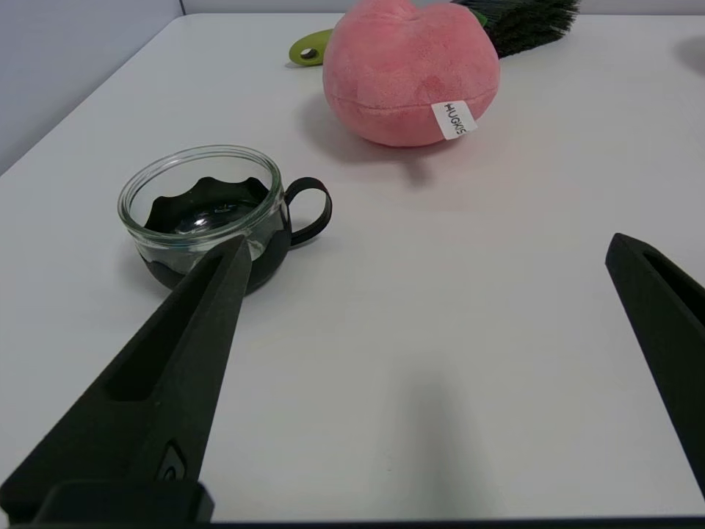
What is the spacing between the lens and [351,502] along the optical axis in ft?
0.553

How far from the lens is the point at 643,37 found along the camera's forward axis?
48.7cm

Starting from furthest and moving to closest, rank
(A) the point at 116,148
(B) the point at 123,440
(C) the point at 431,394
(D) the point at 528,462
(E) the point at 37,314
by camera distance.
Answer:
(A) the point at 116,148 > (E) the point at 37,314 > (C) the point at 431,394 > (D) the point at 528,462 > (B) the point at 123,440

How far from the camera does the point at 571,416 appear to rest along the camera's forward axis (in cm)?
18.3

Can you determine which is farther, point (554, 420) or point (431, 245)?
point (431, 245)

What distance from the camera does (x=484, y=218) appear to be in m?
0.278

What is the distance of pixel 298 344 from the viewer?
22.2 cm

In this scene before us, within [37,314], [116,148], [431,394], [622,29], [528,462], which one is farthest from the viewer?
[622,29]

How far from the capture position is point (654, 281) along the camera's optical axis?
0.093 m

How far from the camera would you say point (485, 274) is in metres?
0.244

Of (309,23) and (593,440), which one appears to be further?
(309,23)

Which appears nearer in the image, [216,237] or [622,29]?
[216,237]

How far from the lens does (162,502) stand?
0.059 meters

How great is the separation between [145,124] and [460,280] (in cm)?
29.2

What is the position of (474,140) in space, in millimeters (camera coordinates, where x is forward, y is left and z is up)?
(344, -90, 92)

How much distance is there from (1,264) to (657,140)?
0.432m

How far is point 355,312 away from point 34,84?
330mm

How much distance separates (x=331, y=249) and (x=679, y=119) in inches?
11.99

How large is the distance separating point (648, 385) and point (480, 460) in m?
0.082

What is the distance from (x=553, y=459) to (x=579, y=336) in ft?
0.209

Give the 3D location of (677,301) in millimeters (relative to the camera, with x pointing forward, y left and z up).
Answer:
(86, -63, -7)

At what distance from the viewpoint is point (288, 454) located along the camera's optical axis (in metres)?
0.184

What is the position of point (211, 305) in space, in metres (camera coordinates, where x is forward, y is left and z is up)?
(0.097, 0.027, -0.008)
